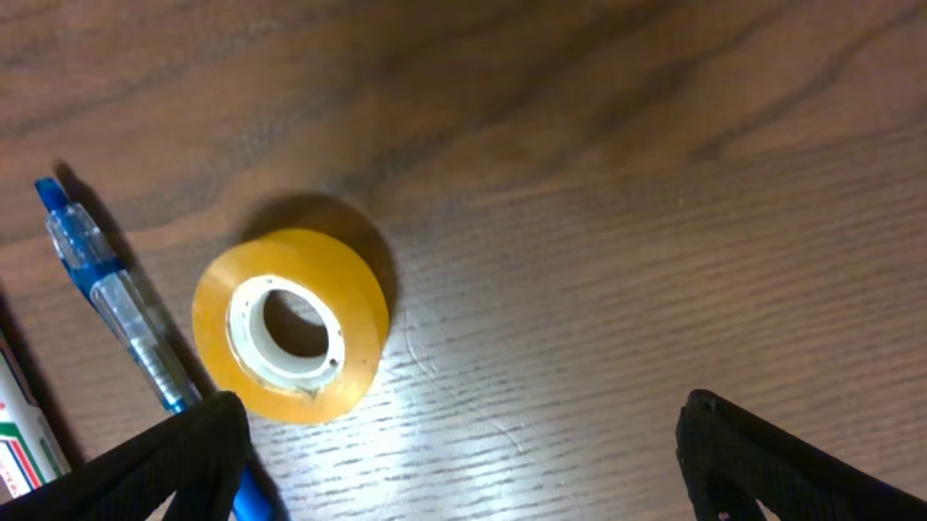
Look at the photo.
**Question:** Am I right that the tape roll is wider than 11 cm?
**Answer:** No.

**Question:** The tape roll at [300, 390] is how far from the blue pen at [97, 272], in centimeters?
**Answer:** 7.1

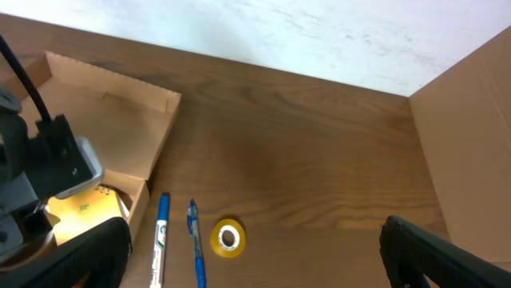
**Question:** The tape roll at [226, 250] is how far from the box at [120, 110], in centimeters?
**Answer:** 28.0

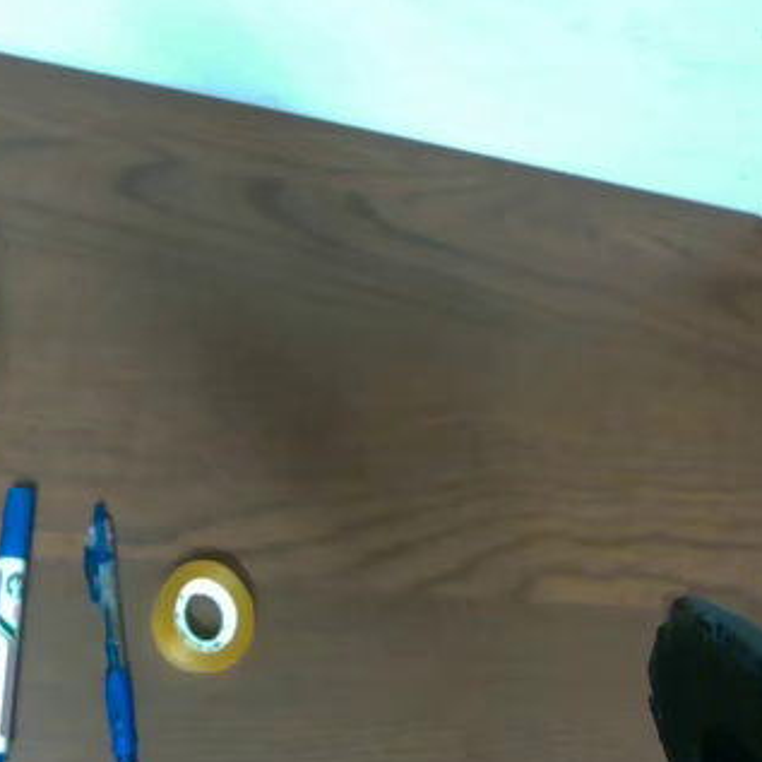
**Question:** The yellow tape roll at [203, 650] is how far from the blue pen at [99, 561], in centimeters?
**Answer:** 7.4

